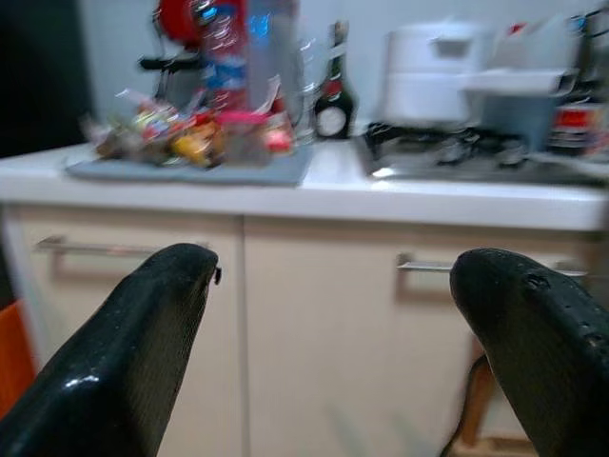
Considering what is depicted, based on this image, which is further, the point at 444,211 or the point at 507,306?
the point at 444,211

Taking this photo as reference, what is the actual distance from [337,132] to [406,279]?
470 mm

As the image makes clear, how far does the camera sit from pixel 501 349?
0.271 feet

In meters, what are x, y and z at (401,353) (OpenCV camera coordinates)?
(0.128, 0.170, 0.502)

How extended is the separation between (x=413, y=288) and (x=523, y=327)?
1.340ft

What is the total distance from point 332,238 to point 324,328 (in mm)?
129

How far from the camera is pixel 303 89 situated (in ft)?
2.619

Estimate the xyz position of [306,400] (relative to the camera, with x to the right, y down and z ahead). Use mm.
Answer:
(5, 253, 551)

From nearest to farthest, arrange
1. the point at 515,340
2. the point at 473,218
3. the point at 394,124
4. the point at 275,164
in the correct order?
the point at 515,340 < the point at 473,218 < the point at 275,164 < the point at 394,124

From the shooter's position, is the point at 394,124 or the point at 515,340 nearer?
the point at 515,340

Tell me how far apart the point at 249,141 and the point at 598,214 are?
0.399 metres

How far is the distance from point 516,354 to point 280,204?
376 mm

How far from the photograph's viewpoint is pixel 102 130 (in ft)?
1.595

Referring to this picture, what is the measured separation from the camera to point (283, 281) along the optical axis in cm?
49.0

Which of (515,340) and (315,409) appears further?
(315,409)

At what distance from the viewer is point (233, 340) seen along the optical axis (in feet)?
1.741

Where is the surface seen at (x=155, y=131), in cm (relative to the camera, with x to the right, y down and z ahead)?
(-18.2, -11.4, 47.1)

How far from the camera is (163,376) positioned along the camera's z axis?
71mm

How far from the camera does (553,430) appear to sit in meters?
0.068

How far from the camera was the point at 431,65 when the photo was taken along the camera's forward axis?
28.59 inches

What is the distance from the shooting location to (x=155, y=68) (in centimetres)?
76.7

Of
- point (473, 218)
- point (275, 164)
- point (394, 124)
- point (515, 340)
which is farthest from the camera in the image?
point (394, 124)

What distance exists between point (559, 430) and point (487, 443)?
0.539 metres
